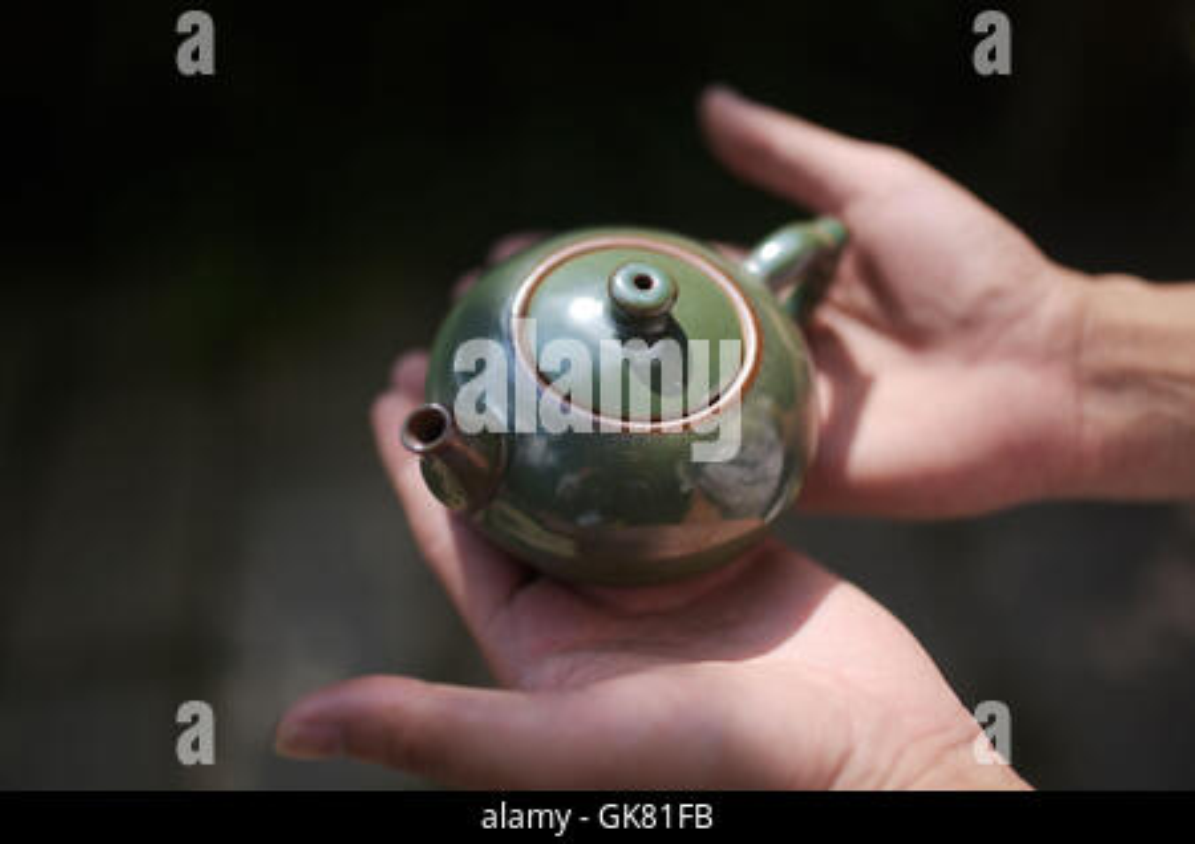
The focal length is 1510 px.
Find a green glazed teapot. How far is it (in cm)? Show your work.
Pixel: (625, 399)
Edge pixels: (428, 484), (832, 272)
Size in the image = √((832 - 428)² + (484 - 272)²) = 456 px
Physical size ≈ 11.2 cm
Depth = focal length × physical size / size in the image = 1510 × 11.2 / 456 = 37.1 cm
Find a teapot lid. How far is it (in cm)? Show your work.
Pixel: (636, 330)
Edge pixels: (516, 303), (755, 359)
Size in the image = √((755 - 516)² + (359 - 303)²) = 245 px
Physical size ≈ 6.0 cm
Depth = focal length × physical size / size in the image = 1510 × 6.0 / 245 = 37.0 cm
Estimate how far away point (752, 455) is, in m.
0.376
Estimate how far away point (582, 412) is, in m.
0.363
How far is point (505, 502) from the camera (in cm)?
37.5
